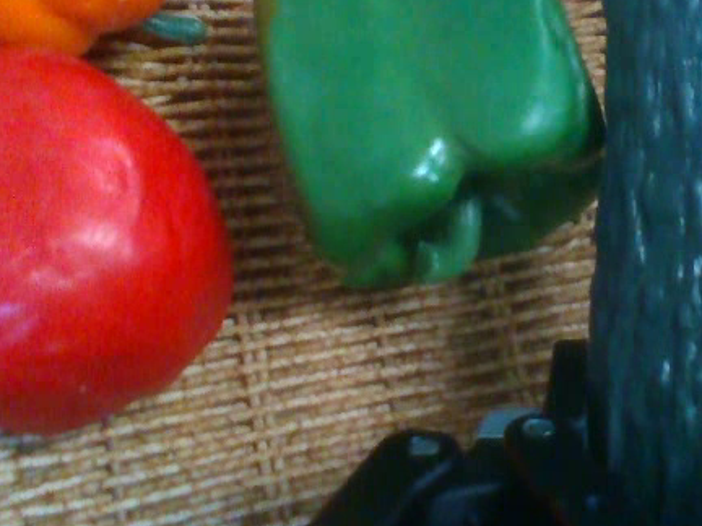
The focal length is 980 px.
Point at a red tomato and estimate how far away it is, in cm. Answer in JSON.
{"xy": [80, 260], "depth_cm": 17.8}
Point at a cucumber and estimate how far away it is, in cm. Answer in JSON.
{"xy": [691, 159], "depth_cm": 14.5}
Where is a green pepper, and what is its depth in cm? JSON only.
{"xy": [420, 80], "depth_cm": 19.3}
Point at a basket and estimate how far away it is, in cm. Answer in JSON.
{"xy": [364, 370], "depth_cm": 23.4}
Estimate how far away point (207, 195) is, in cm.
20.3
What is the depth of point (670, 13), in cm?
14.4
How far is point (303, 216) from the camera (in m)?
0.19
